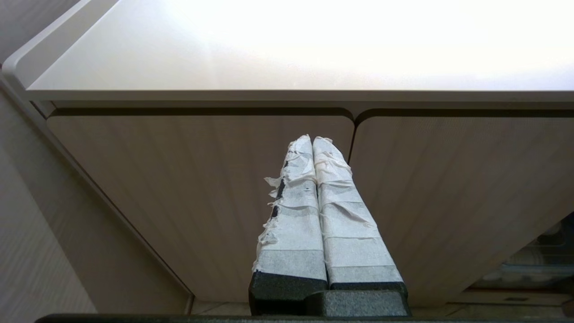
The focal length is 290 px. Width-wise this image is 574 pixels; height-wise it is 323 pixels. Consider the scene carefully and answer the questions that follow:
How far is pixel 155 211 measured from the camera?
546 millimetres

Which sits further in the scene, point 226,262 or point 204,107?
point 226,262

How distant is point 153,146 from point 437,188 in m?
0.432

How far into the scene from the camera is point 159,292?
2.724 ft

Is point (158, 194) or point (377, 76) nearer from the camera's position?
point (377, 76)

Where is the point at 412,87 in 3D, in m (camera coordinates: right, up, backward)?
(0.137, 0.086, -0.323)

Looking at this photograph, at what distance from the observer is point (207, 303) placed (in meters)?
1.038

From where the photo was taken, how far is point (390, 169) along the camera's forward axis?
0.430 meters

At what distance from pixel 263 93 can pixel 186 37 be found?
16.3 centimetres

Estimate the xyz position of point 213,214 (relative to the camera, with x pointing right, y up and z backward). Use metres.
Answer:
(-0.139, -0.092, -0.545)

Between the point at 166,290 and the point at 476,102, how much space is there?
90.9 centimetres

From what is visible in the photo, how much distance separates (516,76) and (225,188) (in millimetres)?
415

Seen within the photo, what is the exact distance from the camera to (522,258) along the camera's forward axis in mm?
833

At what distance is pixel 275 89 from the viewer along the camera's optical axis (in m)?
0.326

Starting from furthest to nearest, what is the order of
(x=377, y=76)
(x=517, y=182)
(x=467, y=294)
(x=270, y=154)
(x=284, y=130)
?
1. (x=467, y=294)
2. (x=517, y=182)
3. (x=270, y=154)
4. (x=284, y=130)
5. (x=377, y=76)

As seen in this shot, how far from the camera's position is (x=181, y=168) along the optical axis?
17.30 inches

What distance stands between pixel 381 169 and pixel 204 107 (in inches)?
10.27

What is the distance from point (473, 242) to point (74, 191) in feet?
2.538

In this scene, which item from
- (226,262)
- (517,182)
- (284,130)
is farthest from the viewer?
(226,262)

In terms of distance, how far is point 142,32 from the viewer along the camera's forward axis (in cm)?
41.3

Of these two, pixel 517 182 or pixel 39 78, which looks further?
pixel 517 182

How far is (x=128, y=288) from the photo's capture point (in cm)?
67.5

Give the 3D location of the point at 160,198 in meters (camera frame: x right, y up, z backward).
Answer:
(-0.222, -0.057, -0.508)
